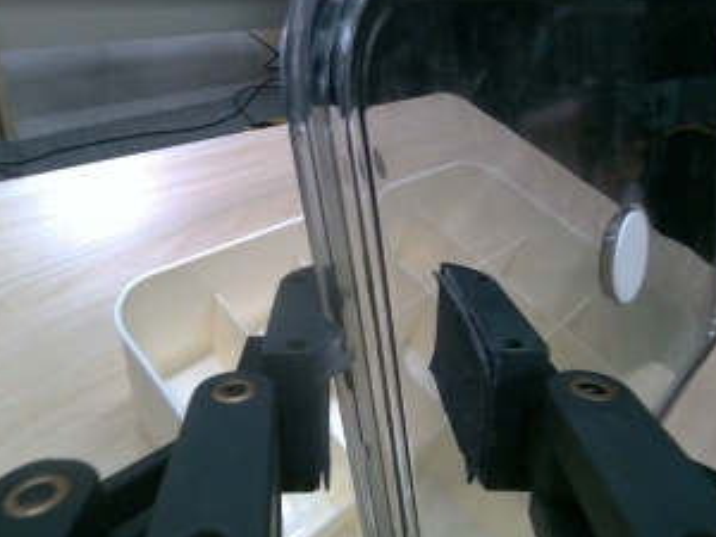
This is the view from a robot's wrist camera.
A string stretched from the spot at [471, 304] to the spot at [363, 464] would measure 3.4 cm.
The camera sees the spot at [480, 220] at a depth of 17.6 cm.
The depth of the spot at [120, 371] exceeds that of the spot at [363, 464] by 18.8 cm.
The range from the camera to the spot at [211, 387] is 7.0 cm.
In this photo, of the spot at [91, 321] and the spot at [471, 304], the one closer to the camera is the spot at [471, 304].
